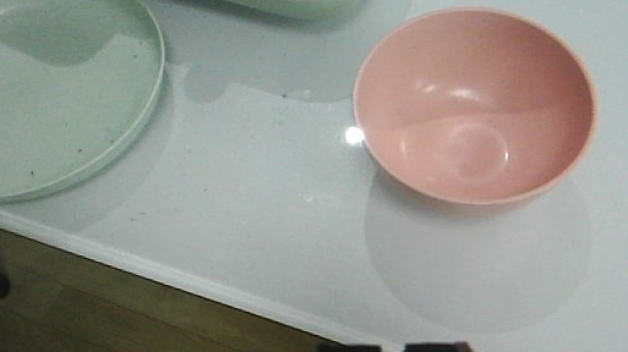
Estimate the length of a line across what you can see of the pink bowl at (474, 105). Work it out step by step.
Real size ~ 13.6 cm
Edges: (354, 106), (593, 106)
Size in pixels = 593 - 354 = 239 px
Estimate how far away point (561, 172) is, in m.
0.316
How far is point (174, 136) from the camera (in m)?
0.395
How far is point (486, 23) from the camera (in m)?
0.380
